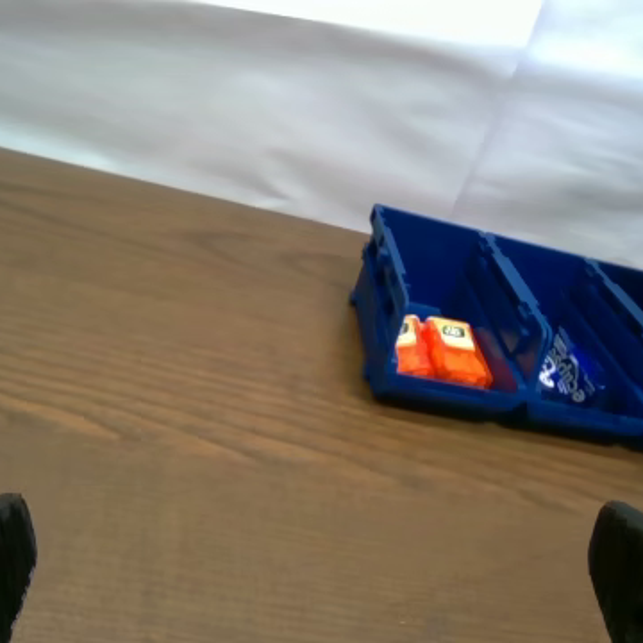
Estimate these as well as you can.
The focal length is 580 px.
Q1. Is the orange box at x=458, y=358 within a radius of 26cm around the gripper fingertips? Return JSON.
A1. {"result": false}

